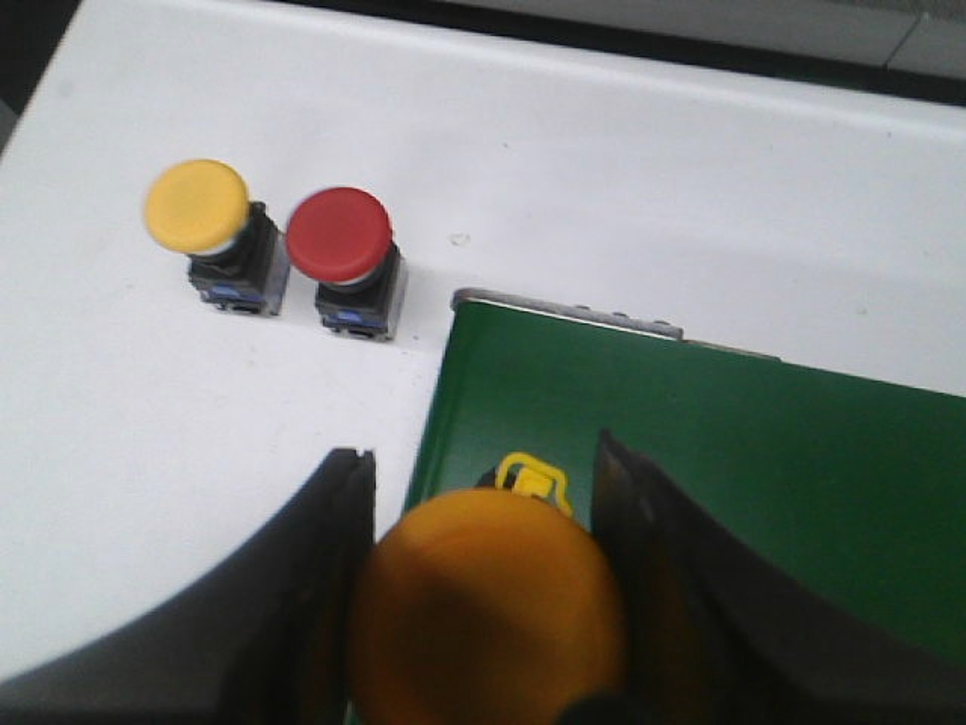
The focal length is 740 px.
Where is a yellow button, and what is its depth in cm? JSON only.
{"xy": [196, 207], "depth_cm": 27.1}
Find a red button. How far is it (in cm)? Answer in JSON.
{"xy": [340, 233], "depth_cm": 26.6}
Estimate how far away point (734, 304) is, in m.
0.330
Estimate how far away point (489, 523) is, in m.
0.101
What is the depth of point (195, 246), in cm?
26.7
